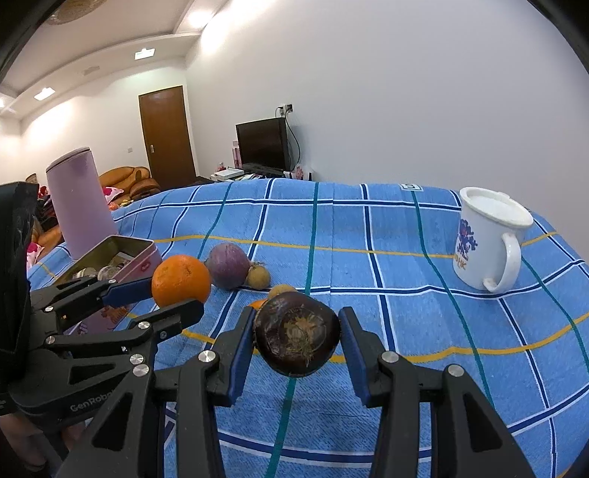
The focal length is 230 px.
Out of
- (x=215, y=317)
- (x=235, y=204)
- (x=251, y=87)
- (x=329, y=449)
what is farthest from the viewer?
(x=251, y=87)

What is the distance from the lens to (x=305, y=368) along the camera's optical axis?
0.297 ft

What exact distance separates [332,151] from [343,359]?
152.8 cm

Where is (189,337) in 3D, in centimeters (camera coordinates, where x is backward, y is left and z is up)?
(-18.1, 9.7, -8.9)

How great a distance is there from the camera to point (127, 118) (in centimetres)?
286.3

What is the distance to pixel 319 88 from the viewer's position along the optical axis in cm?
133.6

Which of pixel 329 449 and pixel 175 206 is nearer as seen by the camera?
pixel 329 449

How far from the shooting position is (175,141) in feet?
11.913

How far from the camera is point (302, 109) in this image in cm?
153.4

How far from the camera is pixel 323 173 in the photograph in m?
1.640

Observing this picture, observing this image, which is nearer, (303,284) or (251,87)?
(303,284)

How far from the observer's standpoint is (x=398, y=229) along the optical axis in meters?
0.293

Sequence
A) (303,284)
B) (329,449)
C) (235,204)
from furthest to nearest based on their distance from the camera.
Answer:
(235,204)
(303,284)
(329,449)

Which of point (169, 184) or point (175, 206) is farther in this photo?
point (169, 184)

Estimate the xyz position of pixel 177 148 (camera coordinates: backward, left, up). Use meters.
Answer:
(-3.708, 2.199, 1.738)

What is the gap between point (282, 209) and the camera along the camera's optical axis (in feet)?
1.121

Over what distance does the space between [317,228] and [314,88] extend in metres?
1.489

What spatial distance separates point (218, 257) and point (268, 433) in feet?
0.553

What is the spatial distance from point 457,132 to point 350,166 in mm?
746

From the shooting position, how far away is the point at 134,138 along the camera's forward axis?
3101 mm

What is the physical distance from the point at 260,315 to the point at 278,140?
1.783 m

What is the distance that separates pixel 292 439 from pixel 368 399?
3.53 inches

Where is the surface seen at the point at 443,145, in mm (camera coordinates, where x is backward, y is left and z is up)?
(-895, -732, 480)
